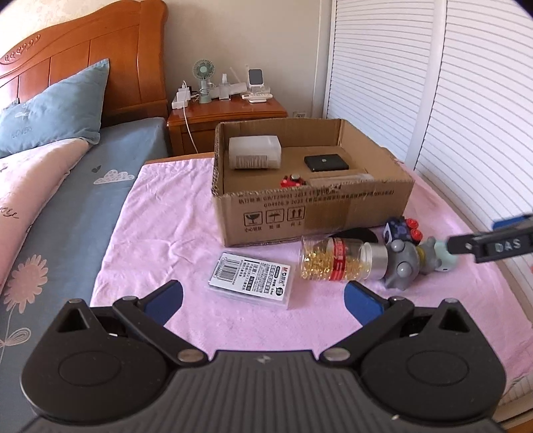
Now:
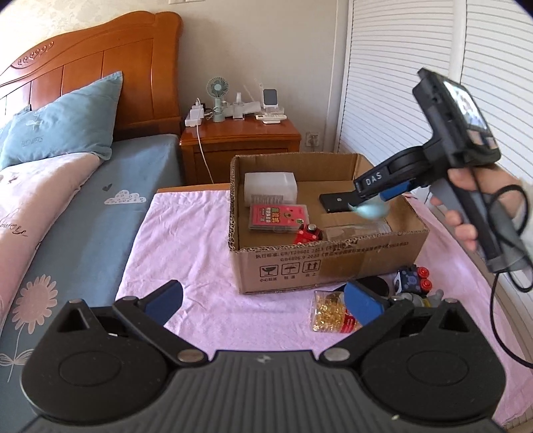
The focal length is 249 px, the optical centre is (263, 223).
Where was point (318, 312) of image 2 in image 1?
[306, 259]
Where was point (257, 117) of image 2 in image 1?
[243, 96]
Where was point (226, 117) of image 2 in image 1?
[212, 98]
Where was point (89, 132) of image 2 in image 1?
[77, 118]
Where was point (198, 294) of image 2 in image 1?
[184, 250]
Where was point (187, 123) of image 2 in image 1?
[173, 106]
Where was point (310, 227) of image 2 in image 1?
[293, 177]
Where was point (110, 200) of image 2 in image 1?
[99, 180]
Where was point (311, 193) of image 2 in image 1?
[296, 157]
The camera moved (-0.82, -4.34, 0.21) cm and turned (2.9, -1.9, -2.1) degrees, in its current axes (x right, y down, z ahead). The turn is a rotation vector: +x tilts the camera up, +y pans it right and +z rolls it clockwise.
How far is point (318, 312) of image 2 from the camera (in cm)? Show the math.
In image 1: (306, 259)
Lens distortion: too large to triangulate
Estimated depth ≈ 23.9 cm
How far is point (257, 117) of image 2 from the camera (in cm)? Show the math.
In image 1: (243, 96)
Lens distortion: too large to triangulate
Estimated depth ≈ 100.6 cm
